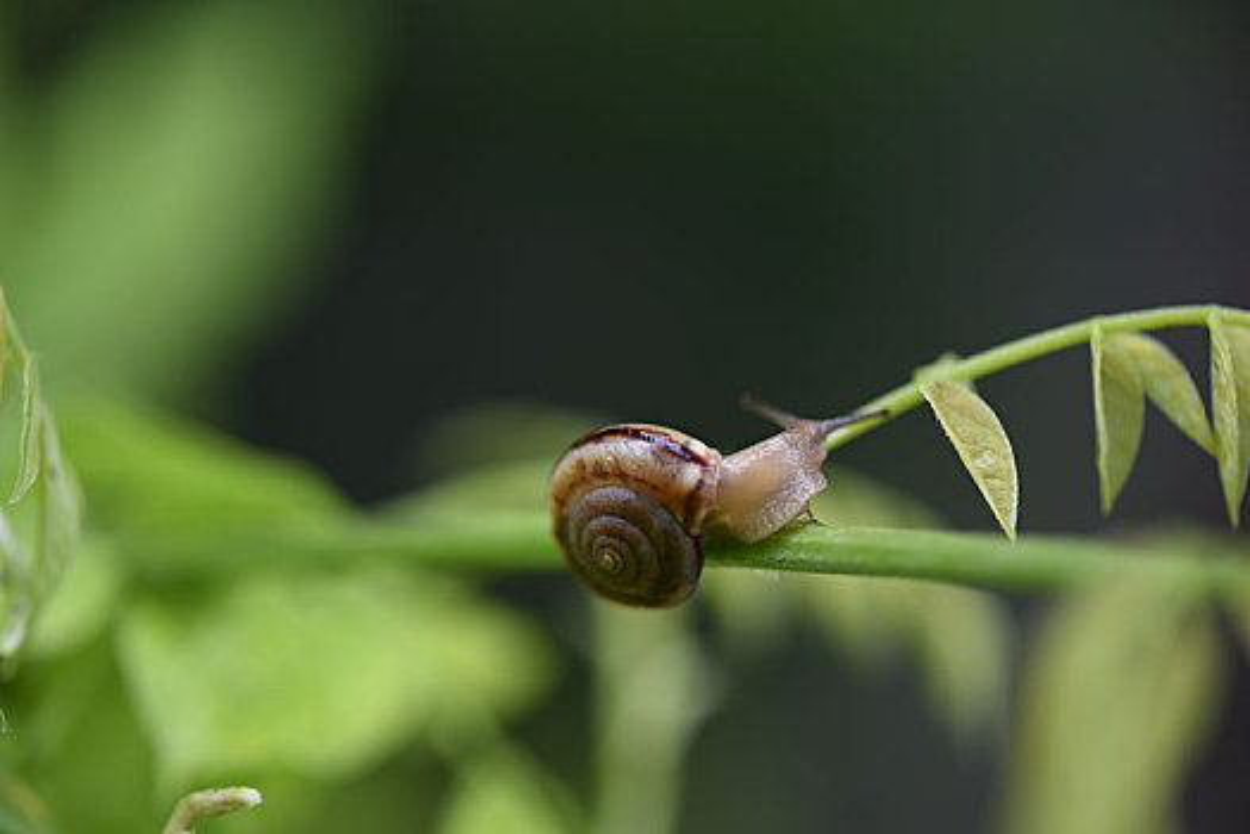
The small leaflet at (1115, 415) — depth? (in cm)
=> I'd say 16.7 cm.
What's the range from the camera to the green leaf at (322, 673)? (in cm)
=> The depth is 21.9 cm.
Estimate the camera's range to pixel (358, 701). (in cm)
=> The camera is 21.6 cm from pixel (358, 701).
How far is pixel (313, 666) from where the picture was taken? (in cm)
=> The camera is 22.0 cm from pixel (313, 666).
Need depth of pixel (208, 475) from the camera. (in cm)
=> Maybe 22.5 cm.
